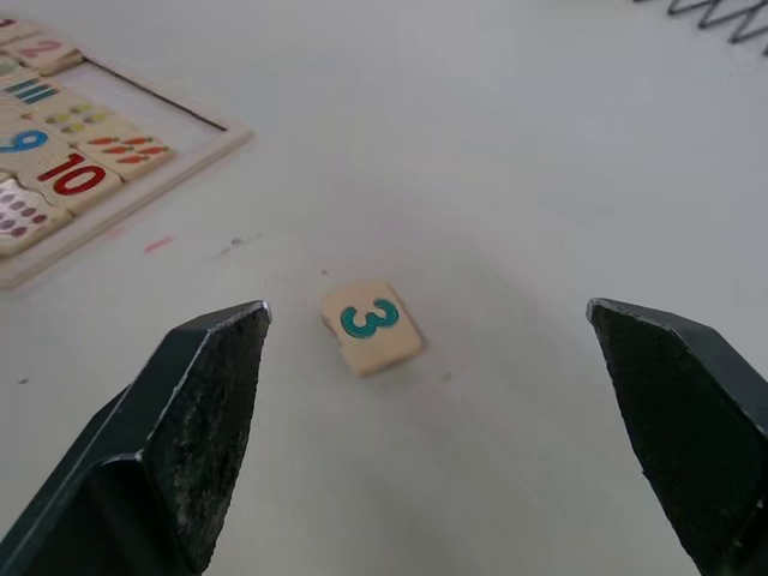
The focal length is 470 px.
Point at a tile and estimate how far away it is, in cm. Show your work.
Position in the image: (366, 315)
Edge pixels: (339, 341), (405, 307)
Size in the image = sqrt((405 - 339)^2 + (341 - 307)^2) = 74 px
Real size: about 2.7 cm
Depth = focal length * real size / size in the image = 470 * 2.7 / 74 = 17.1 cm
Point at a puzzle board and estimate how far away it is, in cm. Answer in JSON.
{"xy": [97, 141], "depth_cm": 21.9}
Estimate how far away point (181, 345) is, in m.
0.071
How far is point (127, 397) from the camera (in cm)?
6.2
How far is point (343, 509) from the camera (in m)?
0.128
